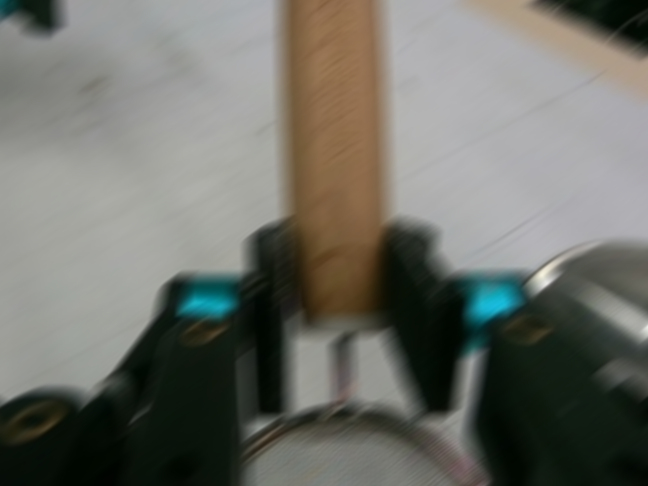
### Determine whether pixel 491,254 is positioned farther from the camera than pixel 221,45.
Nope.

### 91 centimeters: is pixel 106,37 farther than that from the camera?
Nope.

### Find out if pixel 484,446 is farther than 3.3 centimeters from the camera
Yep.

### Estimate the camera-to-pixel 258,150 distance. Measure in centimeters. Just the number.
30.1

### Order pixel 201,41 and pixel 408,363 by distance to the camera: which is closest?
pixel 408,363

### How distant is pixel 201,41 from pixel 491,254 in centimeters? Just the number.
30.7

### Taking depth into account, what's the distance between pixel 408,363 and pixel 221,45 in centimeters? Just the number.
37.0

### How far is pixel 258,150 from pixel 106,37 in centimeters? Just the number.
22.1

